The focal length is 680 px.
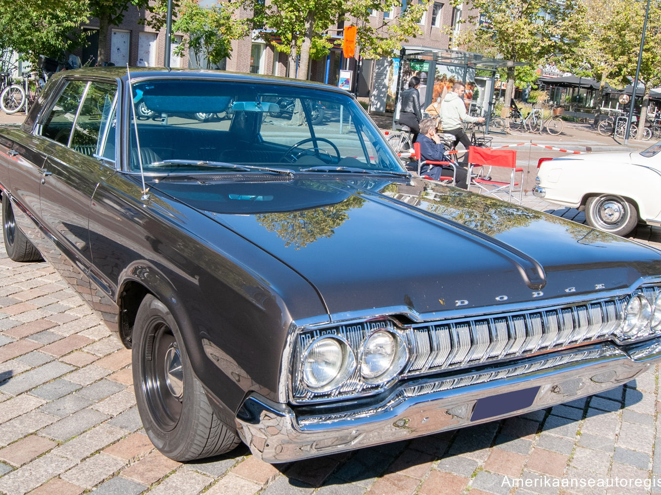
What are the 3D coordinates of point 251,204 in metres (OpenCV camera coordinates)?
(-0.35, -0.19, 2.99)

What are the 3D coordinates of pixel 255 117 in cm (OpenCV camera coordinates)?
(-42, -74, 386)

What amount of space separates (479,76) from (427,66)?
3.35 metres

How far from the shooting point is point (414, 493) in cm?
277

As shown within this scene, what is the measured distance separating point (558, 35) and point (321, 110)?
28285mm

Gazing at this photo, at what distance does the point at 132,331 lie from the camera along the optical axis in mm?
3197

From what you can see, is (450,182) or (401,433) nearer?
(401,433)

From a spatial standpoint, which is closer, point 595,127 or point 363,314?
point 363,314

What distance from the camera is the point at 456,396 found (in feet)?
7.83

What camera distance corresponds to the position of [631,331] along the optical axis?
2.92 m

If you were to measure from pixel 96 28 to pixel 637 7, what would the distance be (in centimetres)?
2381

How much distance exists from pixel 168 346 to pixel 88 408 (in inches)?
31.1

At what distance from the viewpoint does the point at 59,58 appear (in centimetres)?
2431

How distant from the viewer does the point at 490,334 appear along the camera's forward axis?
247cm

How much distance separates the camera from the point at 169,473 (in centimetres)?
281

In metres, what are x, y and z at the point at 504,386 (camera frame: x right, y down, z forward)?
(0.64, 0.51, 2.49)

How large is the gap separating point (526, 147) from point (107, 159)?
59.6 feet

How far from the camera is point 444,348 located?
2384mm

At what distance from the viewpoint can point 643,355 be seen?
289 cm

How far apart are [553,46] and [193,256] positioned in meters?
28.9

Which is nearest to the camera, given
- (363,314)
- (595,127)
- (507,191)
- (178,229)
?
(363,314)

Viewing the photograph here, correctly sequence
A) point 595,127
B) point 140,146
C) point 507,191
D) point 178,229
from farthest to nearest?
point 595,127 → point 507,191 → point 140,146 → point 178,229

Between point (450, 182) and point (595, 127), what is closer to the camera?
point (450, 182)
